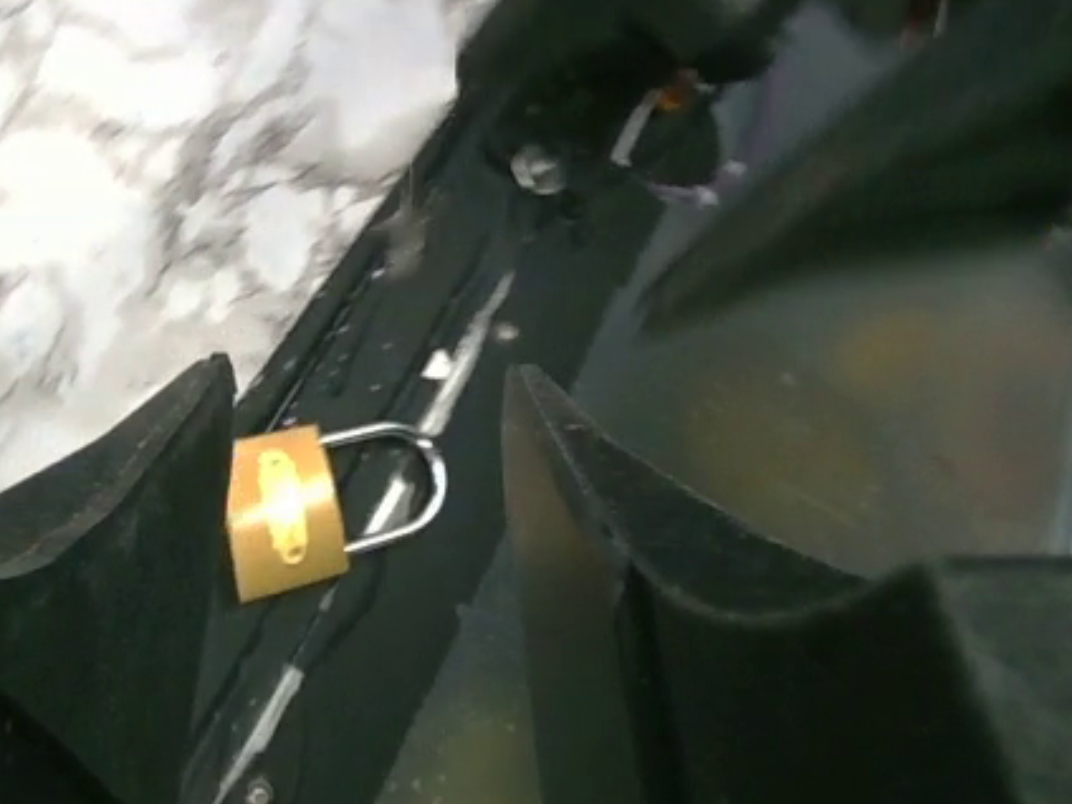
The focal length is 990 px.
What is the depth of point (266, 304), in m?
0.465
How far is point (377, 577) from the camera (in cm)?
44.8
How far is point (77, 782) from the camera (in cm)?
7.4
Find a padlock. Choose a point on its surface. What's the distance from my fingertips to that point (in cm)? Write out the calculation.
Where the fingertips would meet: pixel (368, 387), depth ≈ 14.9 cm
Padlock: pixel (284, 509), depth ≈ 42.1 cm
Ahead = object depth - fingertip depth = 42.1 - 14.9 = 27.2 cm
Right of the fingertips ≈ -4.8 cm
Down from the fingertips ≈ 8.6 cm
Distance = √(ahead² + right² + down²) = √(27.2² + (-4.8)² + 8.6²) = 28.9 cm
